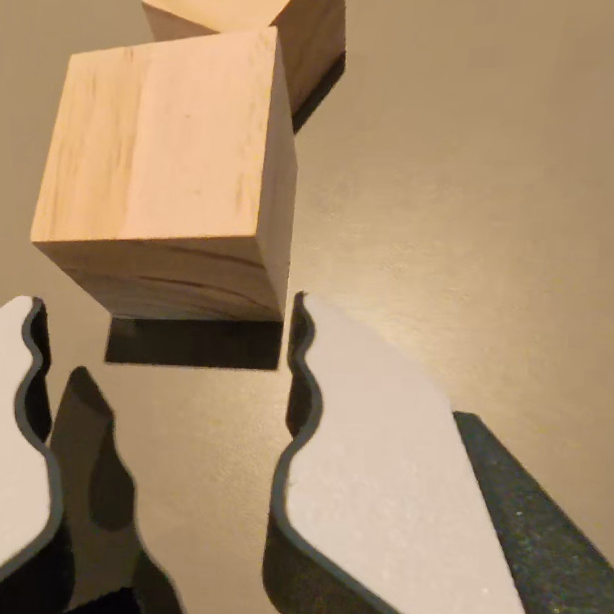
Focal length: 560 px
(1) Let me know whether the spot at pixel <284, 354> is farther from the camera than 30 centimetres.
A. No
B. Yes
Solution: A. No
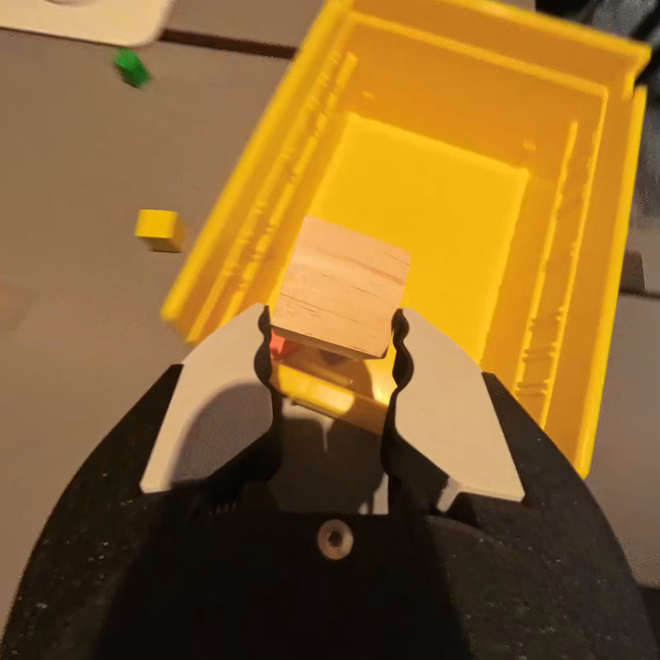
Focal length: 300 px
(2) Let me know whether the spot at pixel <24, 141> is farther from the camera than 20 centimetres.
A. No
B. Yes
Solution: B. Yes
